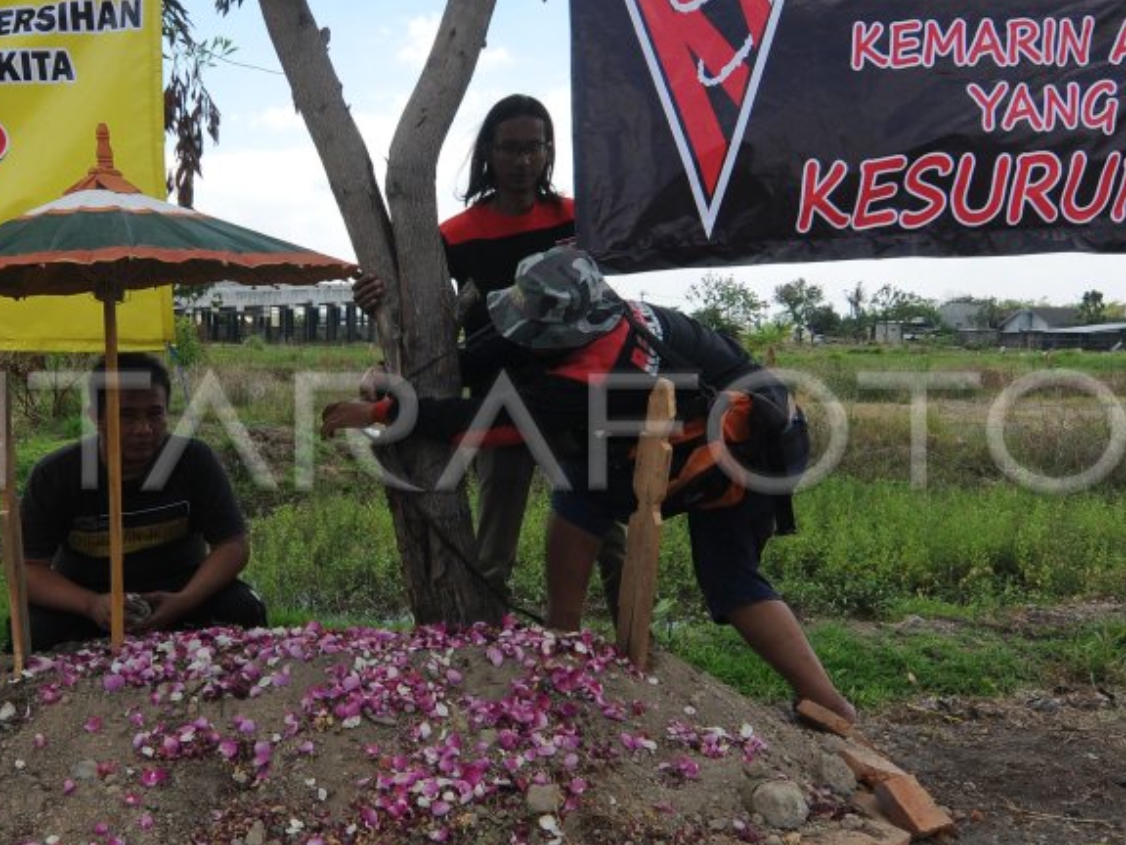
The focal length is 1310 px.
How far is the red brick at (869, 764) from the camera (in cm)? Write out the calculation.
Opposite edges: (847, 743), (907, 778)
Actual span ≈ 18.5 cm
Span in the image = sqrt((907 - 847)^2 + (778 - 743)^2) = 69 px
Depth = focal length * actual span / span in the image = 1310 * 18.5 / 69 = 351.2 cm
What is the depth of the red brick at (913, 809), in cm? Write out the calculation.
Opposite edges: (880, 778), (937, 836)
Actual span ≈ 20.4 cm
Span in the image = sqrt((937 - 880)^2 + (836 - 778)^2) = 81 px
Depth = focal length * actual span / span in the image = 1310 * 20.4 / 81 = 329.9 cm
